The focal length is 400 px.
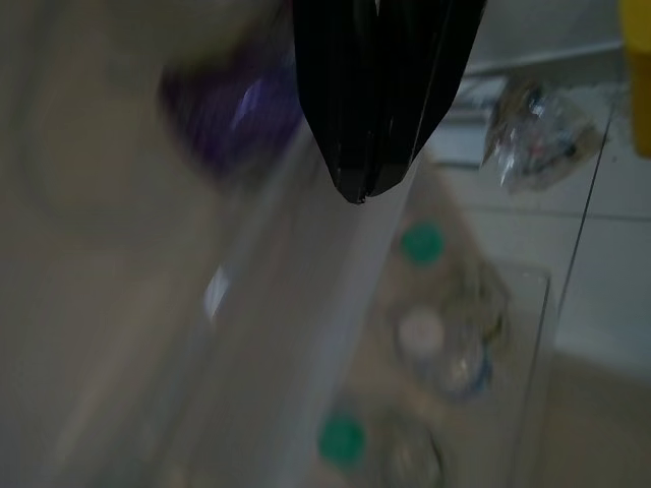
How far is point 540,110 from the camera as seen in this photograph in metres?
0.930

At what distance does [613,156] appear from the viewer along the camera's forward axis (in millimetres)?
842

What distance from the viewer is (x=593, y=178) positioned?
0.841 metres

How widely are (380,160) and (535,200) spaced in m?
0.920

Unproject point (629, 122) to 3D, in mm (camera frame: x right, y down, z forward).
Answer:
(644, -274, 846)

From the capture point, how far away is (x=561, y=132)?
2.925ft

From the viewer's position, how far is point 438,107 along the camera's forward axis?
72mm

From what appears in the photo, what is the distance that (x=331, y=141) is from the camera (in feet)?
0.258

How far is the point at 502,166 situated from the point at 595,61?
0.922 feet

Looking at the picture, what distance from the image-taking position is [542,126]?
0.913 meters

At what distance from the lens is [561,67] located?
2.951 feet

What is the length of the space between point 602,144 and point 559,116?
120 mm

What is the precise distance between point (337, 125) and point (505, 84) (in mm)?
1071

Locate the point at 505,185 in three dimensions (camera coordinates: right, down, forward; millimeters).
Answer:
(415, -153, 927)

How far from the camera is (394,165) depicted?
83mm

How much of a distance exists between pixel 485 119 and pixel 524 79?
13.3cm

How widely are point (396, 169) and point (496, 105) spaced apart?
1.016 metres

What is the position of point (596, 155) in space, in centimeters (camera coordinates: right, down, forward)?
(58.6, -20.9, 86.2)
